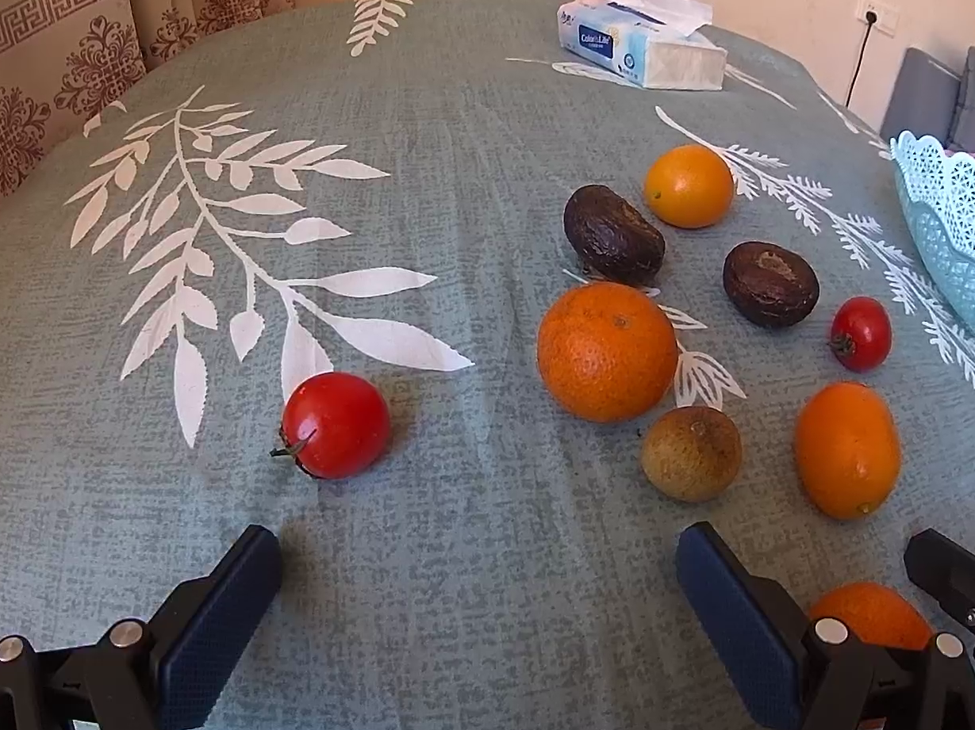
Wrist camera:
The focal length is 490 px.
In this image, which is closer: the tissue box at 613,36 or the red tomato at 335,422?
the red tomato
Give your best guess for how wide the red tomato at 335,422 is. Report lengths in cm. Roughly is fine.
around 3 cm
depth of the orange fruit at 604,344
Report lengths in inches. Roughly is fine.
around 5 in
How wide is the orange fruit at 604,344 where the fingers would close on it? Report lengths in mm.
around 38 mm
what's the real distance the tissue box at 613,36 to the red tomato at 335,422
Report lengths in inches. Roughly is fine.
around 14 in
